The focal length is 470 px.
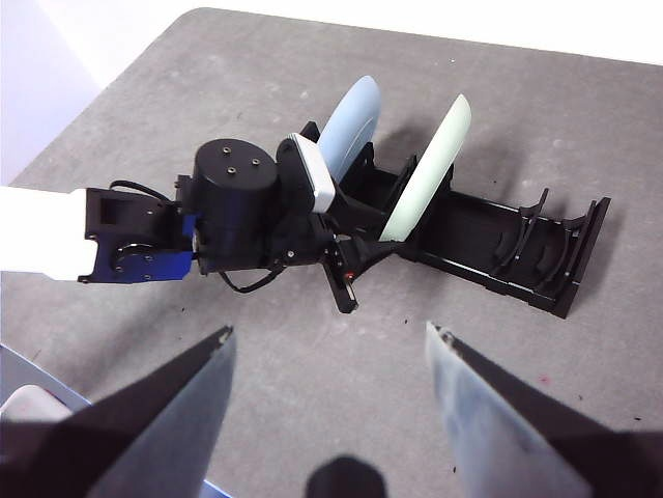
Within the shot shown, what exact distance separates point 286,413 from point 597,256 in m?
0.41

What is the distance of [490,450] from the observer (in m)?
0.10

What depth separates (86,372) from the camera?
604 millimetres

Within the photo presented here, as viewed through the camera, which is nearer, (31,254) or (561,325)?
(31,254)

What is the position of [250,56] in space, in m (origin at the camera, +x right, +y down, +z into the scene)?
(-0.173, -0.368, 0.905)

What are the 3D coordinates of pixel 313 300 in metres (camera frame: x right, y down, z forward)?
(-0.034, 0.068, 0.597)

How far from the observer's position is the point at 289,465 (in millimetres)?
497

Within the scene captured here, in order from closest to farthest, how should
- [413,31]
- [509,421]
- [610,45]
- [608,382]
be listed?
1. [509,421]
2. [608,382]
3. [610,45]
4. [413,31]

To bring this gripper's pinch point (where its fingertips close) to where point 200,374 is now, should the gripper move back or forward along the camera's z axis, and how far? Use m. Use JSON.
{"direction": "back", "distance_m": 0.034}

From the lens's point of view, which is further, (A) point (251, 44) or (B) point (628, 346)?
(A) point (251, 44)

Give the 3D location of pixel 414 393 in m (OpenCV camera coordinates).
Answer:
(0.082, 0.160, 0.511)

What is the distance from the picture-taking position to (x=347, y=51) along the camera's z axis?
33.72 inches

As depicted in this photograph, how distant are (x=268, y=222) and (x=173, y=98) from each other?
2.042ft

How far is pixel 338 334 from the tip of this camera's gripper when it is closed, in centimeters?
43.9

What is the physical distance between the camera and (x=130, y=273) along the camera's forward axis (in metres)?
0.36

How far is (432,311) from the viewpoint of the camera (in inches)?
21.97

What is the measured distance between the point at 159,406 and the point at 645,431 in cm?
51.3

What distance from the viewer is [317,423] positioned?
514 mm

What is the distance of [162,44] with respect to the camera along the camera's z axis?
0.99 m

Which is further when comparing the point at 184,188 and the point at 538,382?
the point at 538,382

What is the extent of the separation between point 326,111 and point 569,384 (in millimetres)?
538

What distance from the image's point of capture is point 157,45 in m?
0.99

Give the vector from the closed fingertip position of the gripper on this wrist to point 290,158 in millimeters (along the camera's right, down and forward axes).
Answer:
(-38, -95, 228)

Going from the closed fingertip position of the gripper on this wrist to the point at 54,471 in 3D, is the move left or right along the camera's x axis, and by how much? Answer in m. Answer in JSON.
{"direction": "left", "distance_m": 0.034}

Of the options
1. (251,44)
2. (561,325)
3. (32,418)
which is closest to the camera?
(561,325)

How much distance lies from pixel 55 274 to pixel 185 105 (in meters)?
0.60

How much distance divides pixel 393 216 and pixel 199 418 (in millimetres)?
399
